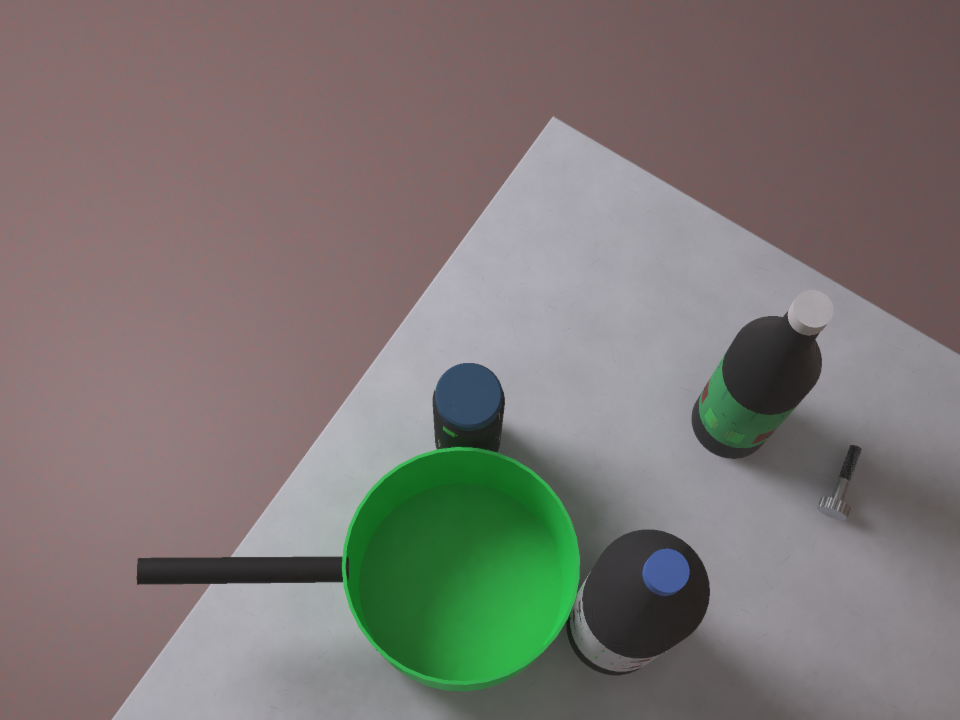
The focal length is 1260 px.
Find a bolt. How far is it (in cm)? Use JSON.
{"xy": [841, 488], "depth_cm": 117.8}
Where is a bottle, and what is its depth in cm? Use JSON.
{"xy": [762, 378], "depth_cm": 101.7}
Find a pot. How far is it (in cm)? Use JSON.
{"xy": [437, 568], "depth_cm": 116.4}
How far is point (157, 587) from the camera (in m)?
1.897
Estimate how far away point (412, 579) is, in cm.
116.0
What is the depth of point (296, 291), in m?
2.056
